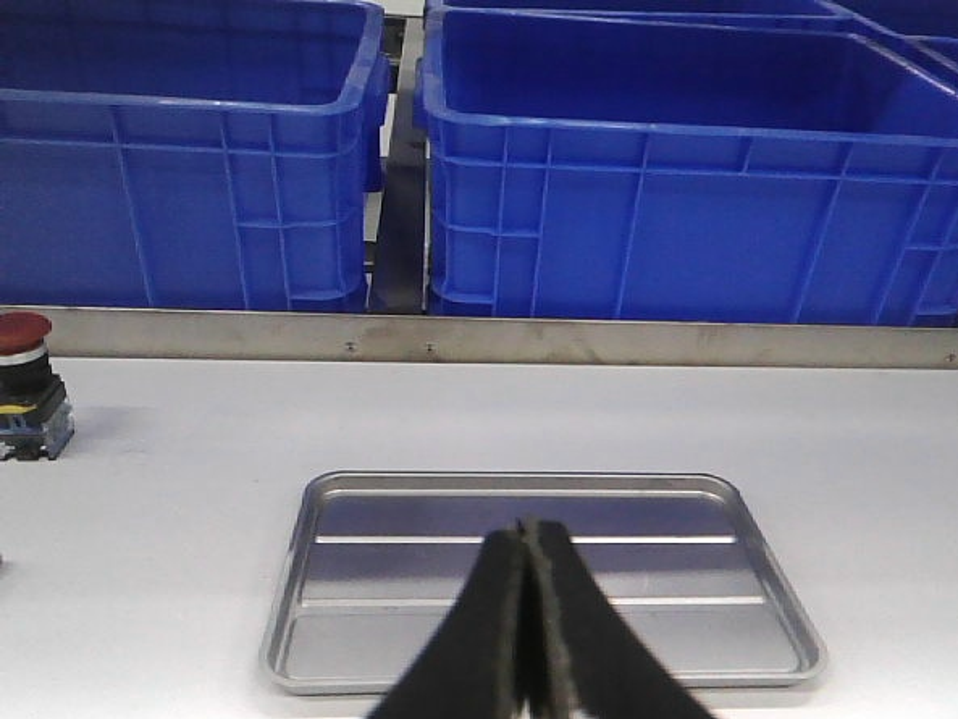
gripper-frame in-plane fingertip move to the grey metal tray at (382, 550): Left by 7 cm, down by 15 cm.
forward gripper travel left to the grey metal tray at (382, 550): 24 cm.
